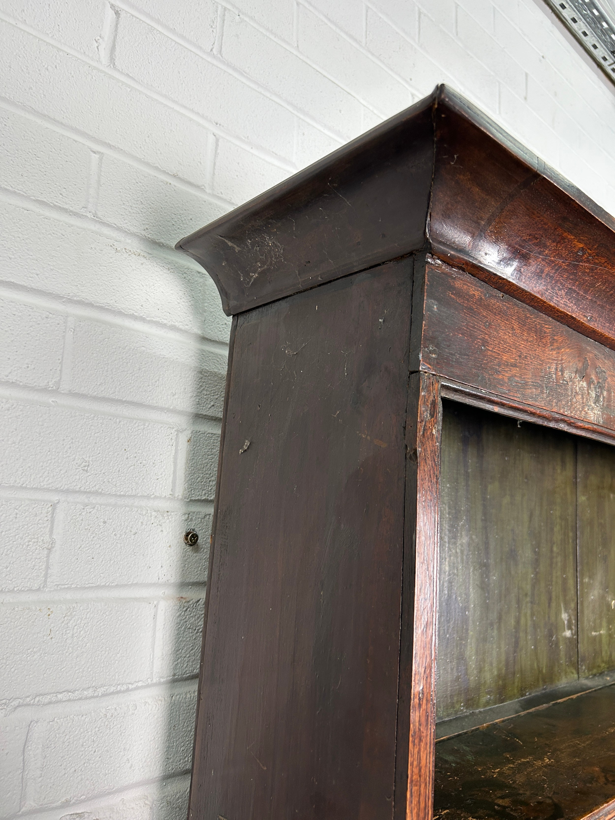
What is the distance between the camera and the white brick @ (202, 85)? Answer: ~74.1 cm
how far away is the point at (81, 235) from the camera in this shot Answer: ~65.9 cm
please estimate depth for the point at (413, 611) Answer: ~51.3 cm
